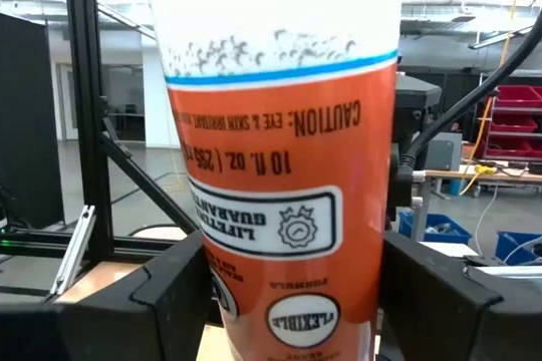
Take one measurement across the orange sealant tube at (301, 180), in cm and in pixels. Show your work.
True span ≈ 4.4 cm
Endpoints: (190, 180), (386, 180)
Span in the image = 386 - 190 = 196 px
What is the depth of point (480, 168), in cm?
211.4
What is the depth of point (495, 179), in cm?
201.4
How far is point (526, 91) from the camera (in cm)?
349.4
